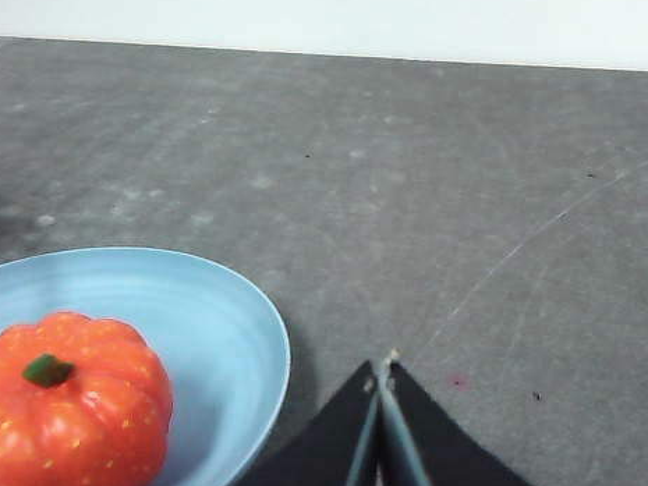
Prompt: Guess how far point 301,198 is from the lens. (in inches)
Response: Close to 17.9 in.

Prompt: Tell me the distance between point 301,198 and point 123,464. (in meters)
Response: 0.265 m or so.

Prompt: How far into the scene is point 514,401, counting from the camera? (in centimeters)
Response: 28.2 cm.

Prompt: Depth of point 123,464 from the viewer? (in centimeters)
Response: Close to 21.8 cm.

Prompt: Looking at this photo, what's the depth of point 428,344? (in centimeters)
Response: That's 31.8 cm.

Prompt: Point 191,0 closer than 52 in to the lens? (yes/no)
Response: Yes

